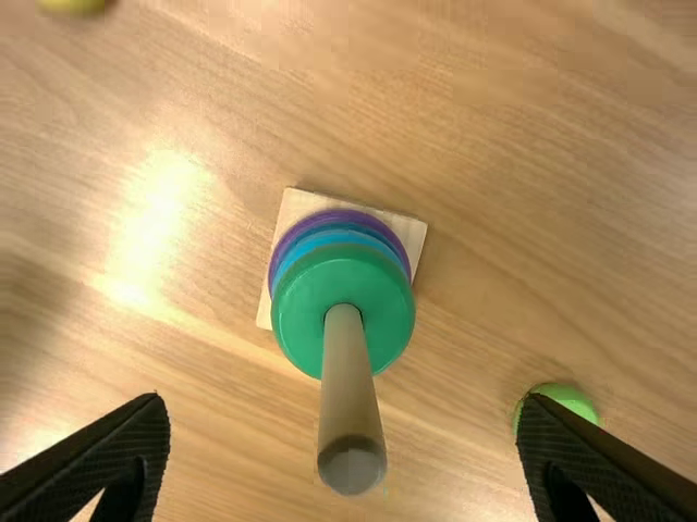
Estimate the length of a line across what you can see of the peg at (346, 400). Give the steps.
Real size ≈ 1.4 cm
Edges: (320, 400), (376, 400)
Size in the image = 376 - 320 = 56 px
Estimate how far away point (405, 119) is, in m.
0.24
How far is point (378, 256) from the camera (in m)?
0.17
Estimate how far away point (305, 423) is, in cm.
28.5
